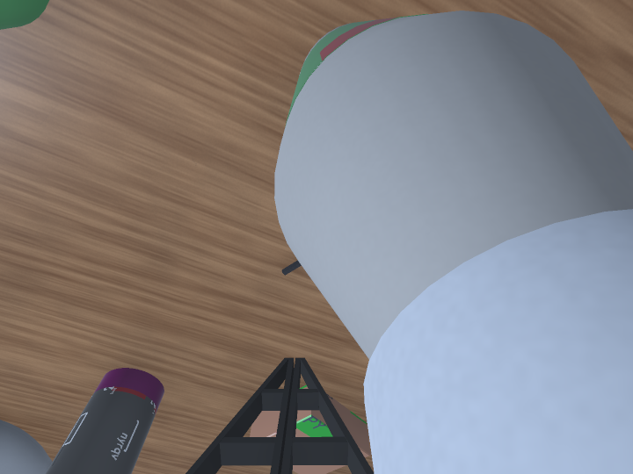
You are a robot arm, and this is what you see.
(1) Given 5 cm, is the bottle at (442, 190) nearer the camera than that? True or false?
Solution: True.
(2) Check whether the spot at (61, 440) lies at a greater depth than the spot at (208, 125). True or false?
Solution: True.
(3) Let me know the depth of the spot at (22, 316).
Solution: Roughly 21.4 cm.
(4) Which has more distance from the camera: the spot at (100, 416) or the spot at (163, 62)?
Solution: The spot at (100, 416).
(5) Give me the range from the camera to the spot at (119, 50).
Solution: Roughly 13.8 cm.
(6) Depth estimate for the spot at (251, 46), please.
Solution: Roughly 13.8 cm.
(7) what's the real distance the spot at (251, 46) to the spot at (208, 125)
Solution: Roughly 3.8 cm.
